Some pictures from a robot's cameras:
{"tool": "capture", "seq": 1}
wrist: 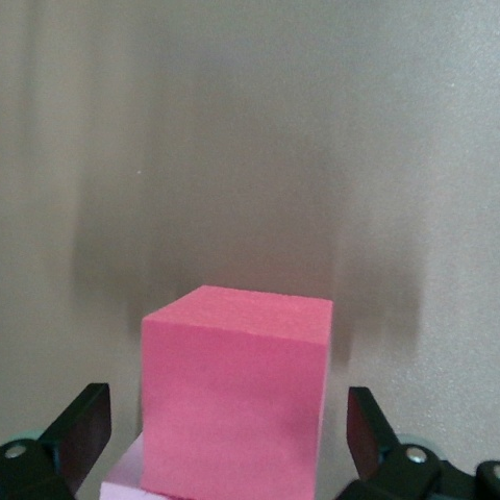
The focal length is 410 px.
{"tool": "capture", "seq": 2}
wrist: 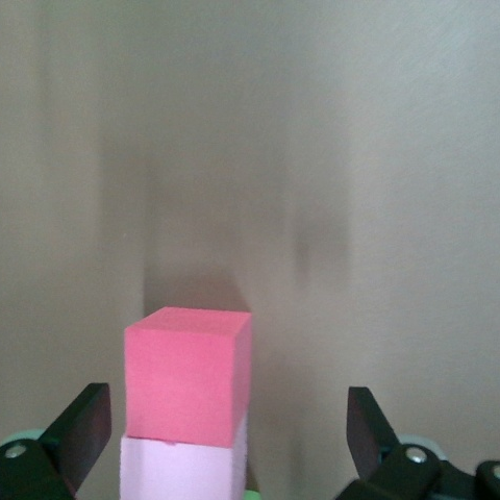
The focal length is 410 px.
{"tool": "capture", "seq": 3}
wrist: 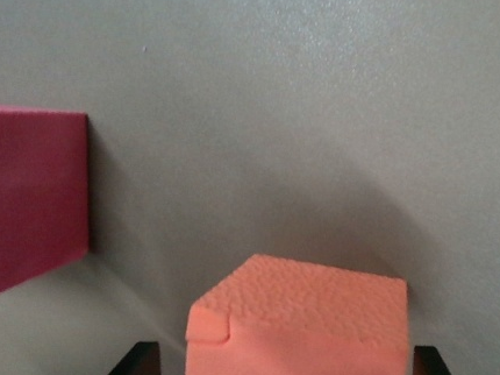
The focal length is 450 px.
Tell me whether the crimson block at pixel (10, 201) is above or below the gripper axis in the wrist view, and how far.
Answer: up 6.3 centimeters
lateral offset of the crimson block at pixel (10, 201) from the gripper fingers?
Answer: left 9.0 centimeters
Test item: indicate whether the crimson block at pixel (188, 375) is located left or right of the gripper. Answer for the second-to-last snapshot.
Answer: left
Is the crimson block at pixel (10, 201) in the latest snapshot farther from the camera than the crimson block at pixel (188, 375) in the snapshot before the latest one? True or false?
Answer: false
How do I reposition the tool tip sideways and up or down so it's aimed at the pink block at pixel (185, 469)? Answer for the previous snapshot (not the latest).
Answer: left 2.7 centimeters, down 5.6 centimeters
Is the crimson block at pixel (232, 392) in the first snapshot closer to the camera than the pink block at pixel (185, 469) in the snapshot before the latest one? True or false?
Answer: true
